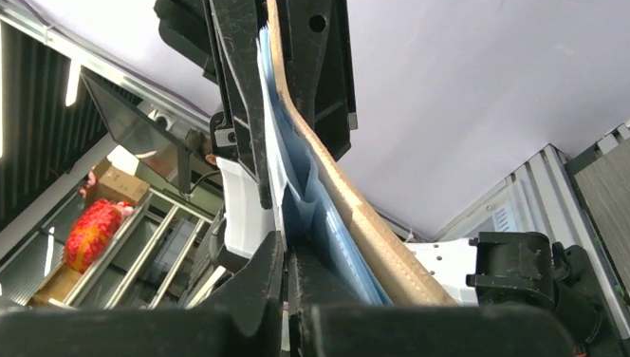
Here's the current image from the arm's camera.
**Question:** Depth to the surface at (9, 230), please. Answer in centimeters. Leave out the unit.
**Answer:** 360.7

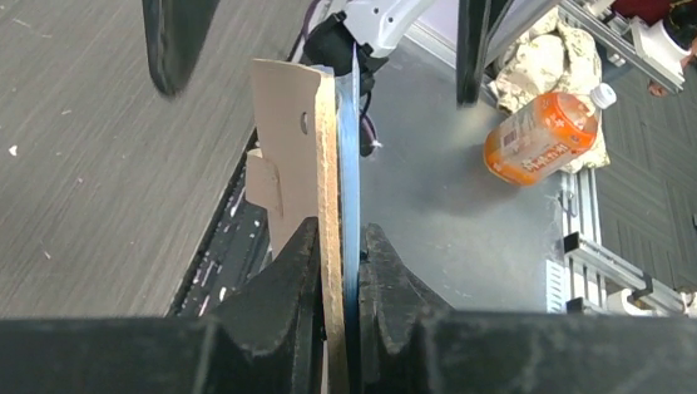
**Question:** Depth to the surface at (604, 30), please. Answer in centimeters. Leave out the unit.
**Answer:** 126.5

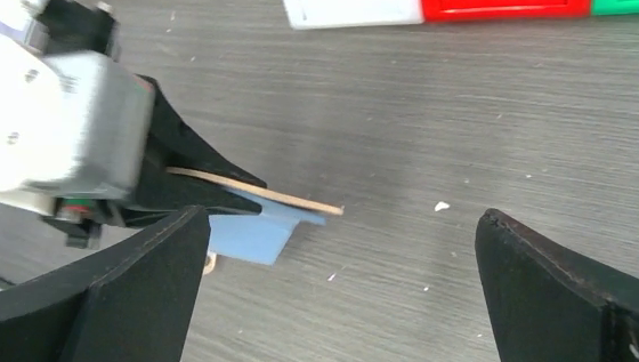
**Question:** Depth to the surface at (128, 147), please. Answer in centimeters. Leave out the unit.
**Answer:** 16.7

